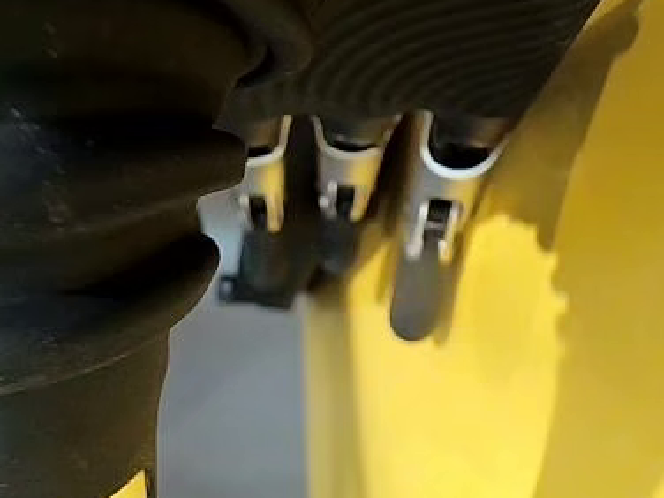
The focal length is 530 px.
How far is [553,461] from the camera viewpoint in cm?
12.0

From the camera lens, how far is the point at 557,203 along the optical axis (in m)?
0.124

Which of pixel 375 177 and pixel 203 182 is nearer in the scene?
pixel 203 182

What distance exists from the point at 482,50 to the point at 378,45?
0.017 metres

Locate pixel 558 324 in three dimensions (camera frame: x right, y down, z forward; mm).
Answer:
(49, 17, 122)

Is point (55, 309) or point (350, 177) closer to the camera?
point (55, 309)

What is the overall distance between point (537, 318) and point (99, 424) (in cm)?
9.9

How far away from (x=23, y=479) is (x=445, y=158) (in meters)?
0.103

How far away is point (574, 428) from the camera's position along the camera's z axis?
0.116 m

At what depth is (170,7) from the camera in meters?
0.051

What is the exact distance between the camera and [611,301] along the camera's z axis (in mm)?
111

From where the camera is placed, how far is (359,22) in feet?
0.258

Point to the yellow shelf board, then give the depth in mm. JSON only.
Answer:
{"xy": [636, 407], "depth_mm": 104}

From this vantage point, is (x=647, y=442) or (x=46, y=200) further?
(x=647, y=442)

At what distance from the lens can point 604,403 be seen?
11.0 cm

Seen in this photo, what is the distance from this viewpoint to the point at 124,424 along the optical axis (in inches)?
2.56

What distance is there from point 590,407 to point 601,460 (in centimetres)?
1.0

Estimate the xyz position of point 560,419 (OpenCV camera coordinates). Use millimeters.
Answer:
(49, 37, 119)
